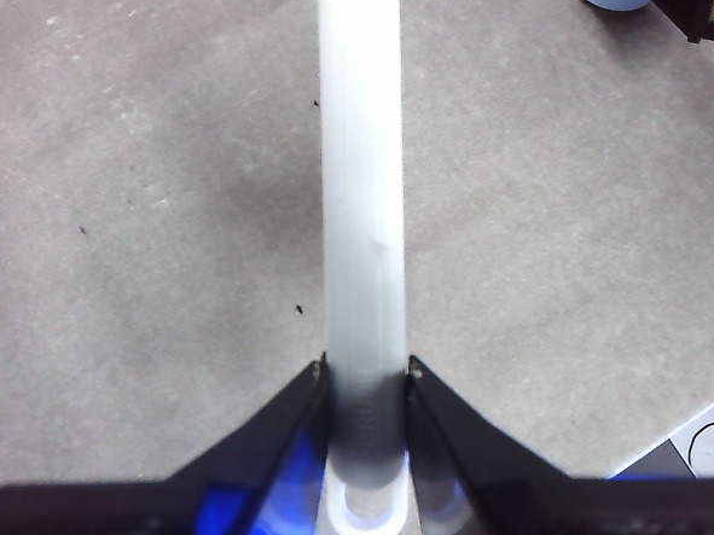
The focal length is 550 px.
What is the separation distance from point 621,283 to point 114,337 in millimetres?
271

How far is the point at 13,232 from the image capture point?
300 mm

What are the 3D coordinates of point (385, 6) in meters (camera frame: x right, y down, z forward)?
(0.006, -0.053, 0.112)

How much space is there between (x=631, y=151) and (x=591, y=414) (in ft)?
0.50

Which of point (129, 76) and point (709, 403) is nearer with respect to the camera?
point (709, 403)

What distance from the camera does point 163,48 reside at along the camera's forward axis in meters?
0.33

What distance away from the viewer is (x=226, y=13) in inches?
13.15

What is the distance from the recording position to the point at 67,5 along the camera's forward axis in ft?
1.10

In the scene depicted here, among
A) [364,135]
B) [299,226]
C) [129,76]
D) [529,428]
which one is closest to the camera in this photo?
[364,135]

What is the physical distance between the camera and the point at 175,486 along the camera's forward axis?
0.190 ft

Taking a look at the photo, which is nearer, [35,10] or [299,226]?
[299,226]

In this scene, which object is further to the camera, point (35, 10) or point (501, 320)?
point (35, 10)

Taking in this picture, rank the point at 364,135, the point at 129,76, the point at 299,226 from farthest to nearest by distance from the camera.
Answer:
the point at 129,76 → the point at 299,226 → the point at 364,135

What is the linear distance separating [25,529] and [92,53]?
33.6cm

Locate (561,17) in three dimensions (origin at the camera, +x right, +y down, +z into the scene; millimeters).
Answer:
(126, -155, 337)

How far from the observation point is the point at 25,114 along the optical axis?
0.32m

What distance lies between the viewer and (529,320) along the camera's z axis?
0.958ft

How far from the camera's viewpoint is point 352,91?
0.367 ft

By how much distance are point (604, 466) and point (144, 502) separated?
0.902 ft

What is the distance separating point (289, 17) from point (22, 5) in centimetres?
16.1

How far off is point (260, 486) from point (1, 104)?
330 millimetres

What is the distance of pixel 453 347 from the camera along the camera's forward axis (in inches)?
11.34

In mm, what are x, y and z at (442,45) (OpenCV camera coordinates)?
(52, -135, 332)
